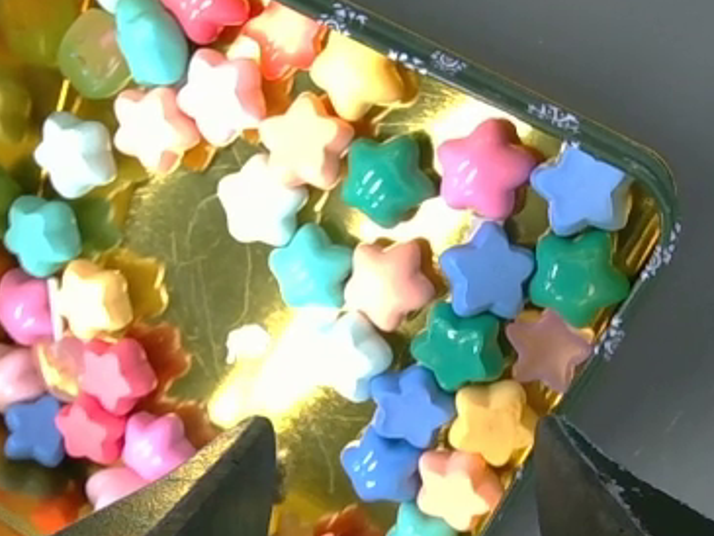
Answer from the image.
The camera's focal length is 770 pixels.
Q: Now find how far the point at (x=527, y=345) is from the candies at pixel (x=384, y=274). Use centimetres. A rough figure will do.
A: It comes to 4 centimetres.
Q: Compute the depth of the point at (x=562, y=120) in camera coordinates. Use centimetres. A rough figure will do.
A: Its depth is about 14 centimetres.
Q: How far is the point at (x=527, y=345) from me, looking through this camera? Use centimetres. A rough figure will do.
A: I'd estimate 19 centimetres.
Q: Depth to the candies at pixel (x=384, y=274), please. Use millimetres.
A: That's 195 millimetres.
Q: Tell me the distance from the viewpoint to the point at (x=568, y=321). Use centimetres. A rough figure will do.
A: Its depth is about 18 centimetres.
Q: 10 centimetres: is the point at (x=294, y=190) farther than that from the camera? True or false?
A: true
